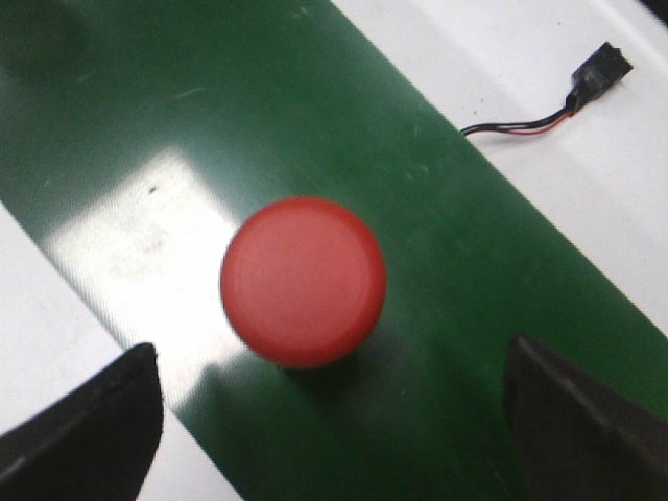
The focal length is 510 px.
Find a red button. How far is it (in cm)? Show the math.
Position in the image: (303, 276)
Edge pixels: (244, 341), (362, 223)
Apparent size = sqrt((362 - 244)**2 + (341 - 223)**2) = 167 px
Real size ~ 3.1 cm
Distance from the camera = focal length * real size / apparent size = 510 * 3.1 / 167 = 9.5 cm
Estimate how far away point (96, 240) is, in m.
0.190
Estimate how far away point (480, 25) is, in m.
0.298
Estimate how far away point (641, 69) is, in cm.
29.9
